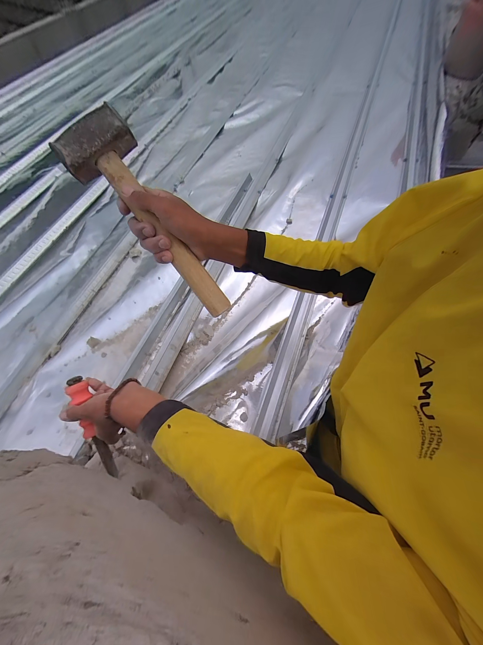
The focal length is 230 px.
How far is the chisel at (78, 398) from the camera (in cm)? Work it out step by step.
Opposite edges: (72, 378), (113, 477)
Real size across the line of sight ≈ 17.7 cm
Size in the image = √((113 - 72)² + (477 - 378)²) = 107 px
Distance from the camera = focal length × real size / size in the image = 230 × 17.7 / 107 = 38.0 cm
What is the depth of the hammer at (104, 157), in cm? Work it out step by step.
Opposite edges: (75, 121), (227, 311)
Real size across the line of sight ≈ 32.3 cm
Size in the image = √((227 - 75)² + (311 - 121)²) = 243 px
Distance from the camera = focal length × real size / size in the image = 230 × 32.3 / 243 = 30.6 cm
